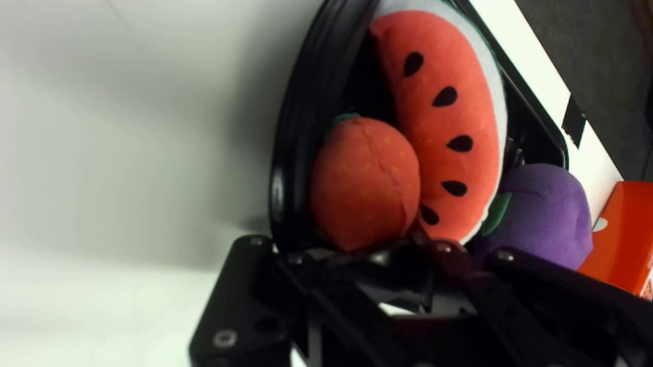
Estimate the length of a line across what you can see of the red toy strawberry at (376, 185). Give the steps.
Real size ~ 4.1 cm
Endpoints: (311, 178), (419, 191)
Size in pixels = sqrt((419 - 311)**2 + (191 - 178)**2) = 109 px
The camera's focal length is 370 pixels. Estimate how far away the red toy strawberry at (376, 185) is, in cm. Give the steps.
Depth = focal length * real size / size in pixels = 370 * 4.1 / 109 = 13.9 cm
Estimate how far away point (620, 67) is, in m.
2.661
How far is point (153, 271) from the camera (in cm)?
13.5
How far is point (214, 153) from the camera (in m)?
0.143
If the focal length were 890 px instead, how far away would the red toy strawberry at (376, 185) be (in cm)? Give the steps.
Depth = focal length * real size / size in pixels = 890 * 4.1 / 109 = 33.5 cm
